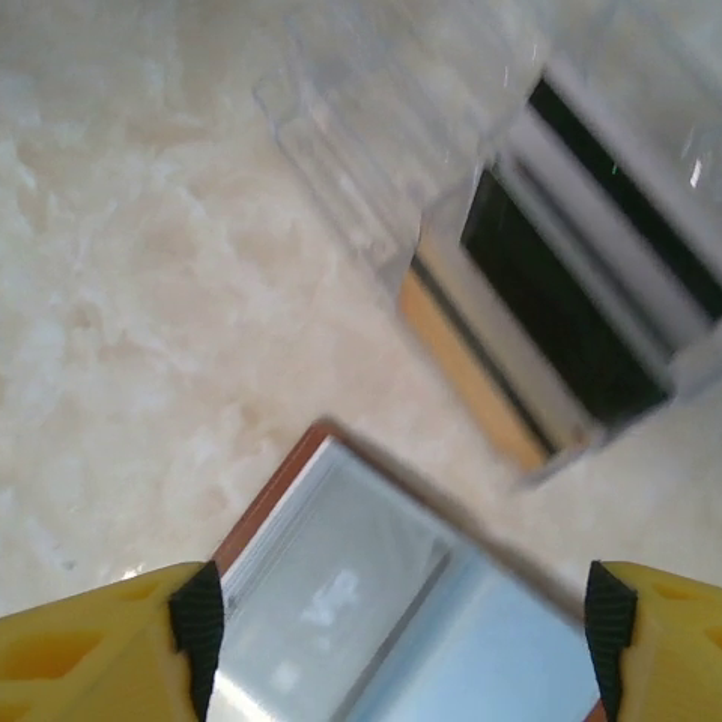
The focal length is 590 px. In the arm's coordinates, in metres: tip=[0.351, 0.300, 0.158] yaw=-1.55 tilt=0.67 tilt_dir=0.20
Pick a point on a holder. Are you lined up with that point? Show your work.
Holder: pixel (372, 602)
Going straight down, the gripper lands at: (454, 531)
Gap right in the picture ≈ -0.032 m
Gap up in the picture ≈ -0.026 m
Picture right, in the arm's axes = (cos(yaw), sin(yaw)) = (cos(-1.55), sin(-1.55)) = (0.021, -1.000)
Picture up, in the arm's axes = (-sin(yaw), cos(yaw)) = (1.000, 0.021)
Move = gap right × picture right + gap up × picture up = -0.032 × (0.021, -1.000) + (-0.026) × (1.000, 0.021) = (-0.027, 0.031) m
Goal = tip + move = (0.351, 0.300) + (-0.027, 0.031) = (0.324, 0.331) m
Distance to move = √((-0.027)² + 0.031²) = 0.041 m
Lined up (within 0.02 m)? 0.041 ≥ 0.02, so no
